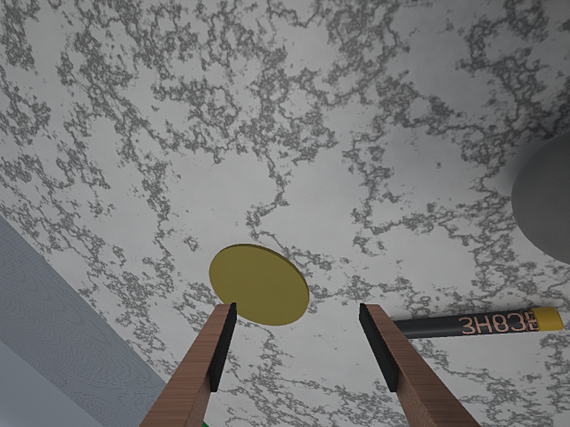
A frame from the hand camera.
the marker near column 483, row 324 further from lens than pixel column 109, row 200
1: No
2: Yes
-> 1
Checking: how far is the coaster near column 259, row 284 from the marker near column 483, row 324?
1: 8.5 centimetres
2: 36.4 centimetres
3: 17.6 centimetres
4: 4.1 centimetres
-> 3
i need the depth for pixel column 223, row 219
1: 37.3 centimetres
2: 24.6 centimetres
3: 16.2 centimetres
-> 2
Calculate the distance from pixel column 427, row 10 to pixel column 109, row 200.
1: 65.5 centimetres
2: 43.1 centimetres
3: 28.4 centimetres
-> 3
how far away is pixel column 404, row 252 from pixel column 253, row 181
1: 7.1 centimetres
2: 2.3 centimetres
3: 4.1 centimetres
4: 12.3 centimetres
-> 4
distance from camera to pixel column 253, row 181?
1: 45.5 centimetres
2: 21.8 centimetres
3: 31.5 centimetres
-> 2
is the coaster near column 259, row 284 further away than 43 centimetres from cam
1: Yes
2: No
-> 2
